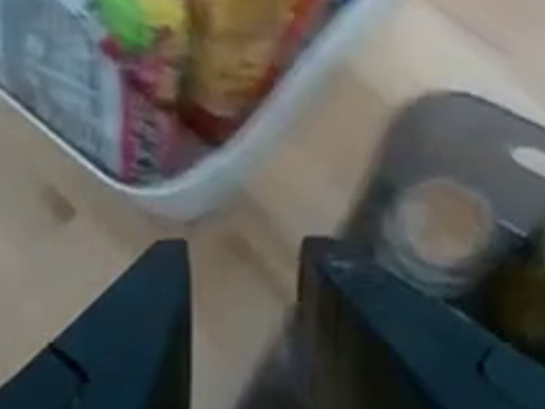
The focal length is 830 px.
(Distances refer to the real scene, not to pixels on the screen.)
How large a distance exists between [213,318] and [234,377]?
0.025 metres

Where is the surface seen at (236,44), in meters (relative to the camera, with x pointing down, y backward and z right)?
(-0.060, -0.311, -0.014)

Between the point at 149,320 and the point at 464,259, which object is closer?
the point at 149,320

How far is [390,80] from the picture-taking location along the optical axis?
0.379 meters

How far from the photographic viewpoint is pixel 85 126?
1.003 ft

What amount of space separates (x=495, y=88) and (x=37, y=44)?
0.202m

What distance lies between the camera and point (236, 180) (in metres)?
0.359

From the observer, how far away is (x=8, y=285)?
14.18 inches

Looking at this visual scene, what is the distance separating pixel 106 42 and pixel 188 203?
3.32 inches

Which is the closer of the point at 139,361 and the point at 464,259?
the point at 139,361

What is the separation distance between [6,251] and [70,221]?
3.2 cm

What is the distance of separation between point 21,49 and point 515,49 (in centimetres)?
21.8

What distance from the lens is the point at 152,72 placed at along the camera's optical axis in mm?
286

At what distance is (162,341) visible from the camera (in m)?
0.076

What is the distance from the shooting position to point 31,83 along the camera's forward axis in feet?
0.991

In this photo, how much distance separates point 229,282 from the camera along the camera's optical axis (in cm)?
35.8

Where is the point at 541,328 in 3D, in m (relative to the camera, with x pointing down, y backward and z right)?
(0.038, -0.272, 0.082)

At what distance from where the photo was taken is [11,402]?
6.4cm

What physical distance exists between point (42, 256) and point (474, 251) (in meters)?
0.184

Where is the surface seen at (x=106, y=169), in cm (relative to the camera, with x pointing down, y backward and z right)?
(-1.3, -31.7, -6.5)
